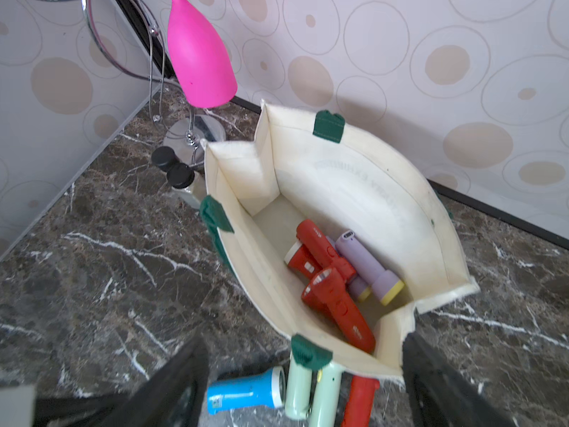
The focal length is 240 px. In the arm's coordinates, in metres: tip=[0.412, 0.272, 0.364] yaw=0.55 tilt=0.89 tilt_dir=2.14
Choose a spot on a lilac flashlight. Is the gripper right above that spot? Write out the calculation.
Lilac flashlight: at (385, 283)
Going straight down, the gripper lands at: (309, 338)
Offset right in the image ≈ 0.114 m
Offset up in the image ≈ 0.066 m
Image right, in the arm's axes = (cos(yaw), sin(yaw)) = (cos(0.55), sin(0.55)) = (0.853, 0.523)
Image up, in the arm's axes = (-sin(yaw), cos(yaw)) = (-0.523, 0.853)
Move = offset right · image right + offset up · image up = 0.114 · (0.853, 0.523) + 0.066 · (-0.523, 0.853) = (0.063, 0.116) m
New position = tip + move = (0.412, 0.272) + (0.063, 0.116) = (0.475, 0.388) m
Length of the move = √(0.063² + 0.116²) = 0.132 m
Lined up (within 0.02 m)? 0.132 ≥ 0.02, so no
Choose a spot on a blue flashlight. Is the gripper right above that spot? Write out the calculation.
Blue flashlight: at (254, 390)
Going straight down, the gripper lands at: (309, 338)
Offset right in the image ≈ -0.083 m
Offset up in the image ≈ -0.072 m
Image right, in the arm's axes = (cos(yaw), sin(yaw)) = (cos(0.55), sin(0.55)) = (0.853, 0.523)
Image up, in the arm's axes = (-sin(yaw), cos(yaw)) = (-0.523, 0.853)
Move = offset right · image right + offset up · image up = -0.083 · (0.853, 0.523) + (-0.072) · (-0.523, 0.853) = (-0.033, -0.105) m
New position = tip + move = (0.412, 0.272) + (-0.033, -0.105) = (0.379, 0.167) m
Length of the move = √((-0.033)² + (-0.105)²) = 0.110 m
Lined up (within 0.02 m)? 0.110 ≥ 0.02, so no
